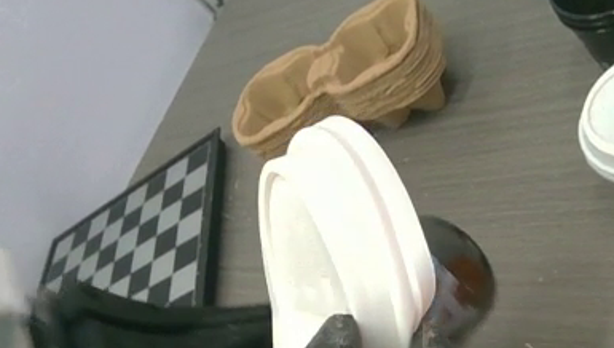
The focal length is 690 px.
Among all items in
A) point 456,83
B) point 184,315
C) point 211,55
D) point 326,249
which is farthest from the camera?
point 211,55

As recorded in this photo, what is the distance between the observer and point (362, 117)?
2.059 feet

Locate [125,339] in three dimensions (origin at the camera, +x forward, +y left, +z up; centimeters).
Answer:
(30.1, 7.7, -7.1)

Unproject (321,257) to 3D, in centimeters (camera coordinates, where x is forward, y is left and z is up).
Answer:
(15.9, -0.4, -1.9)

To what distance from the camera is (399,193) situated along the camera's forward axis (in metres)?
0.144

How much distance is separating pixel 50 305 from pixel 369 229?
0.205 metres

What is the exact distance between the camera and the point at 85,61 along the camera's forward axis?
3.405ft

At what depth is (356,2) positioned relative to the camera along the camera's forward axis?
85.4 cm

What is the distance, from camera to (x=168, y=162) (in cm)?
88.7

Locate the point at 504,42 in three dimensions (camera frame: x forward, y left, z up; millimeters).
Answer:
(628, -182, 120)

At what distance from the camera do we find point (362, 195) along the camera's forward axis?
144mm

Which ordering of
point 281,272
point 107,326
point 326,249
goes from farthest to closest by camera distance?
1. point 107,326
2. point 281,272
3. point 326,249

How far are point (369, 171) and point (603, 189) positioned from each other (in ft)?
1.228

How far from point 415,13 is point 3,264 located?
0.416 meters

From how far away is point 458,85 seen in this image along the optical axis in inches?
25.11

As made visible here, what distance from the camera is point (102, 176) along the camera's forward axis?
103.7 centimetres

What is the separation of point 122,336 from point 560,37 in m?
0.450

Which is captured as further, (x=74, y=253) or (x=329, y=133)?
(x=74, y=253)

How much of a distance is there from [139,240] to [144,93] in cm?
34.1

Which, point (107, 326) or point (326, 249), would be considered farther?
point (107, 326)

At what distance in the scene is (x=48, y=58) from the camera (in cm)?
100.3

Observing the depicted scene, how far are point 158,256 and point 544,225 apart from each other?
443 mm

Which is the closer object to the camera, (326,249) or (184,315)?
(326,249)
